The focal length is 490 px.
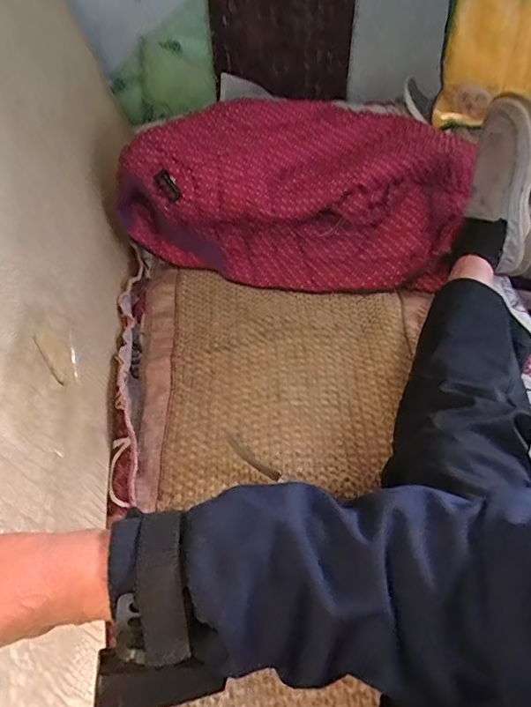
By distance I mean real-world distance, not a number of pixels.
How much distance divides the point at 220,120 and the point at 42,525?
0.62 m

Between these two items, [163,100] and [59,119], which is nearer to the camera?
[59,119]

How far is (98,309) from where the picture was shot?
2.262 ft

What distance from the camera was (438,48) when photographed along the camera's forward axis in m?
0.94

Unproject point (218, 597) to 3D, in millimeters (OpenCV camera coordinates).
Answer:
(-23, 118, 237)

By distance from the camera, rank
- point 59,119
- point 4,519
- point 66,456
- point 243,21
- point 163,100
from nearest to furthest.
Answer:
1. point 4,519
2. point 66,456
3. point 59,119
4. point 243,21
5. point 163,100

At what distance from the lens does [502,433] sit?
496 mm

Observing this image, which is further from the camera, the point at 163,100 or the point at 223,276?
the point at 163,100

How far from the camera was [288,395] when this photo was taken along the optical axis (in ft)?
2.14

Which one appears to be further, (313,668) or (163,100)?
(163,100)

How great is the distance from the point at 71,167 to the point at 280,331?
0.39 metres

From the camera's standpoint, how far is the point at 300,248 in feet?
2.57

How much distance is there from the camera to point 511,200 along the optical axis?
69.1 cm

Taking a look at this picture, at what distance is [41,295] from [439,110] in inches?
33.93

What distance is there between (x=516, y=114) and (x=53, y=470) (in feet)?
2.25

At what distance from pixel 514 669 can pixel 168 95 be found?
1.16 m

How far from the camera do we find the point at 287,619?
0.803 ft

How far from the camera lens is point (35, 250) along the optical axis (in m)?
0.57

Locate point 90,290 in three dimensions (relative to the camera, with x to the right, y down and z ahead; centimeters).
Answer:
(-24.3, -8.7, 68.2)

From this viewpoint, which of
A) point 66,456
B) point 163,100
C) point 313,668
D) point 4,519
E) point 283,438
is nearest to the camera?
point 313,668

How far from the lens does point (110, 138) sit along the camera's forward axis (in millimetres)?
915

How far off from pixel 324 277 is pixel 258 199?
0.507 feet

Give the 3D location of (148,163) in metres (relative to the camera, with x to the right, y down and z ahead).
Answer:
(-0.176, -0.286, 0.741)
